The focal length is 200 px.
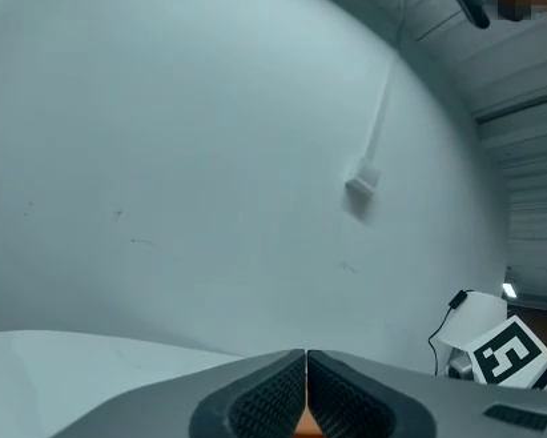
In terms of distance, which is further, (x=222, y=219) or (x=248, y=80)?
(x=248, y=80)

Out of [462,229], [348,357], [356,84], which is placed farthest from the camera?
[462,229]

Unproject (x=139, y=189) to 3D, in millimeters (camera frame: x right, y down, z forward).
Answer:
(-291, -70, 411)

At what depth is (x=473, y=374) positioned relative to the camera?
9.1 cm

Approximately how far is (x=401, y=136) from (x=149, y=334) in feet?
3.340

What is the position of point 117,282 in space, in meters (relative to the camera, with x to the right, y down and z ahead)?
(-0.337, 0.122, 0.370)

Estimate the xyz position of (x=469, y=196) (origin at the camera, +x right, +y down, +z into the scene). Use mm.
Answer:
(1127, -181, 865)

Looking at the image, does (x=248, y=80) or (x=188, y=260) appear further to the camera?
(x=248, y=80)

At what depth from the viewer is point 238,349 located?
0.421 meters

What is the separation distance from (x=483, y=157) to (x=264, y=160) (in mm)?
1732

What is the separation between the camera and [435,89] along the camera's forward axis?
0.876 m

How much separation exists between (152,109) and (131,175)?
0.164 meters

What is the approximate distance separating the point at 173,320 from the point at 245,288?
0.581 feet

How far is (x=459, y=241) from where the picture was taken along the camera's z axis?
2.554 feet

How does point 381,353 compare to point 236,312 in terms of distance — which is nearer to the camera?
point 236,312

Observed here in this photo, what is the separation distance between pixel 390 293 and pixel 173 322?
2.156 feet

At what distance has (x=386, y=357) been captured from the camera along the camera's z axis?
21.76 inches

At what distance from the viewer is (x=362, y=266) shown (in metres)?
0.557

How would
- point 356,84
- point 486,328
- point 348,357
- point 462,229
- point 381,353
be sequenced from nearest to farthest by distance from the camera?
1. point 348,357
2. point 486,328
3. point 381,353
4. point 356,84
5. point 462,229

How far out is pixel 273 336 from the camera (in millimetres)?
451

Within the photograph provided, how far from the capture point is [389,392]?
0.048 meters

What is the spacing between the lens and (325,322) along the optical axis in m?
0.498

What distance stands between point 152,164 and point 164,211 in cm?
10.9
